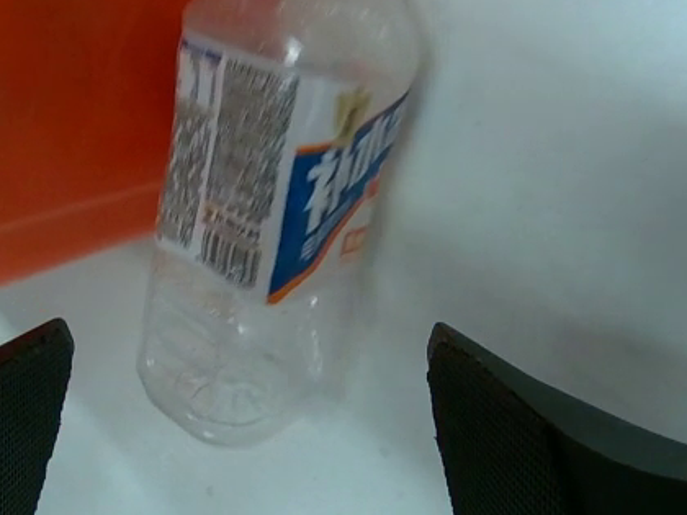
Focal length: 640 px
**Where along the depth axis is the spot at x=51, y=239, counting from the camera? (in cm)**
The spot at x=51, y=239 sits about 21.4 cm away.

**What's the distance to the spot at x=241, y=22 from the camera position? (in cm)**
About 17.4 cm.

**What's the camera depth reading for the spot at x=548, y=105? (in cm)**
The spot at x=548, y=105 sits about 19.8 cm away.

**what depth is the spot at x=233, y=340 at
(in cm)**
It's about 20.8 cm away.

**Could you check if the spot at x=102, y=331 is closer to the camera than 30 cm?**
no

**The spot at x=10, y=139 and the spot at x=496, y=120: which one is nearer to the camera?**
Closer: the spot at x=10, y=139

**What's the spatial distance between the spot at x=51, y=239 and the spot at x=241, y=22? (in cm)**
Best guess: 10.2 cm.

